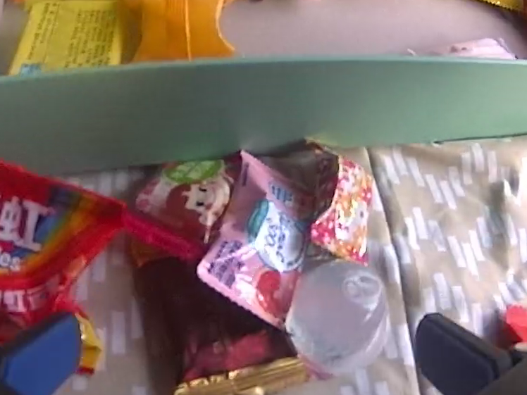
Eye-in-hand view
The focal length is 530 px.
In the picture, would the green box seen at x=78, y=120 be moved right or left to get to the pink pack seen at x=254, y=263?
right
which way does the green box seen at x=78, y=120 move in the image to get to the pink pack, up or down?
down
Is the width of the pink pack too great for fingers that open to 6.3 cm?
nope
